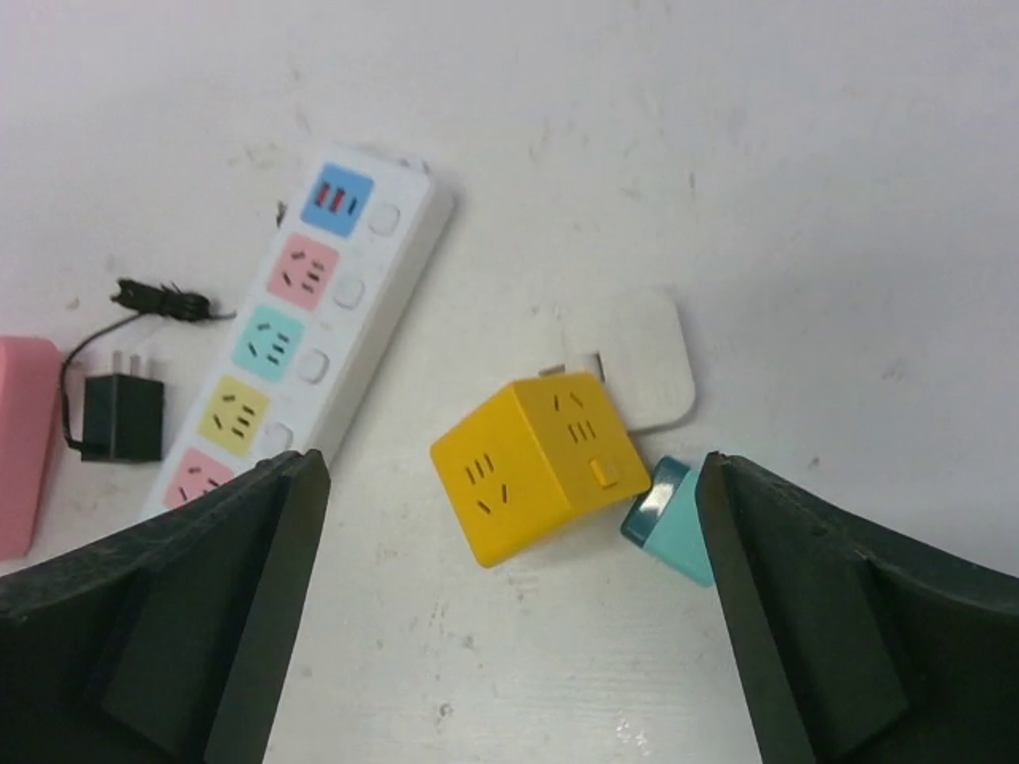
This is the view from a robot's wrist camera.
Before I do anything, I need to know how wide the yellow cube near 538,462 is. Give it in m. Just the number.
0.057
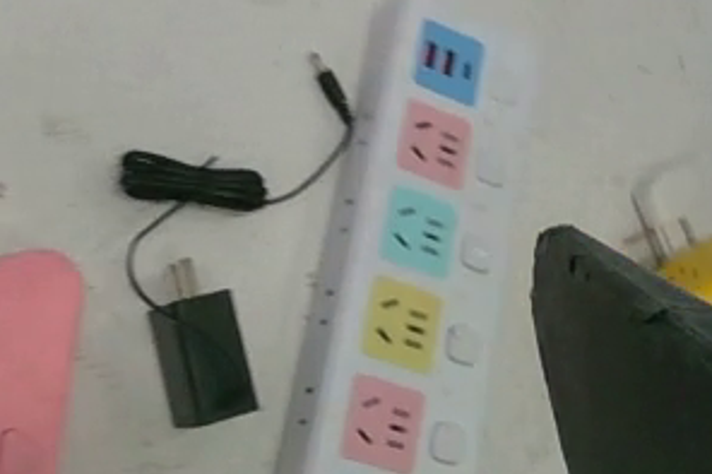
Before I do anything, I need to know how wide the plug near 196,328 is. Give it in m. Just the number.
0.034
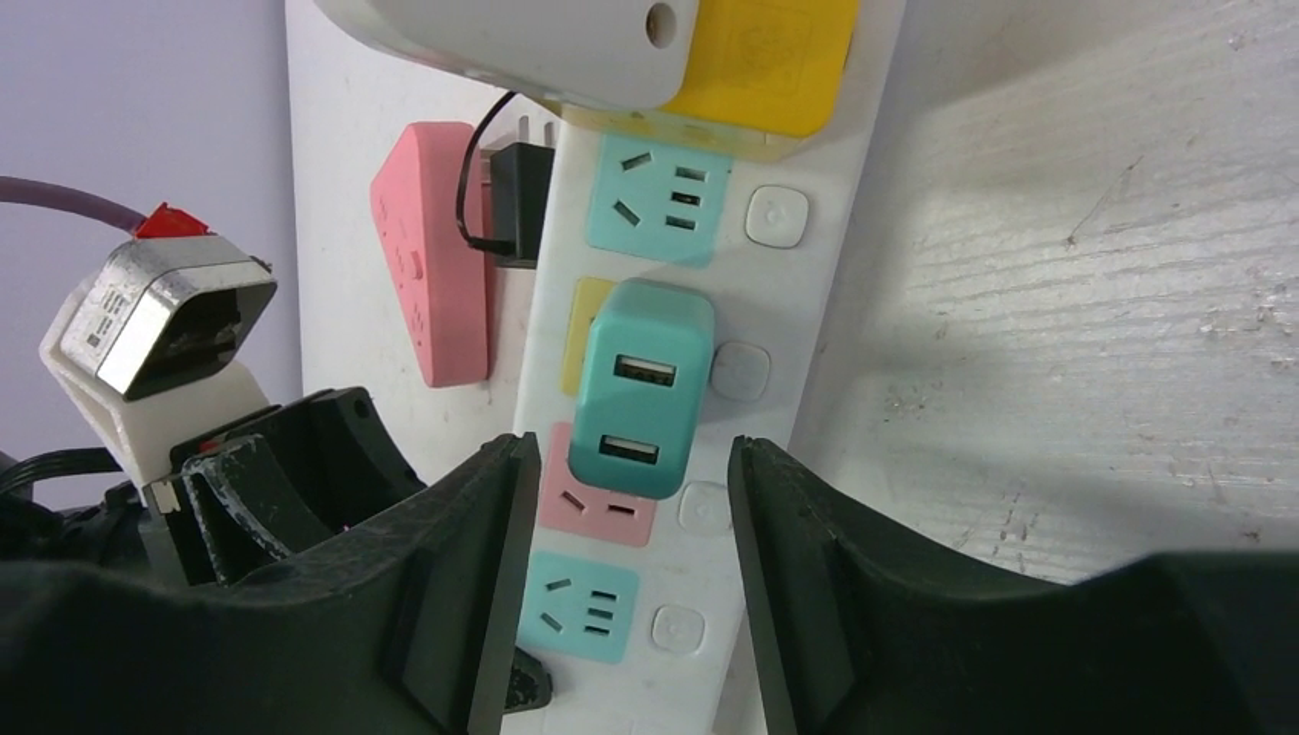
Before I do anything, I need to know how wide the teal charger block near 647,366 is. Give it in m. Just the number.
0.027
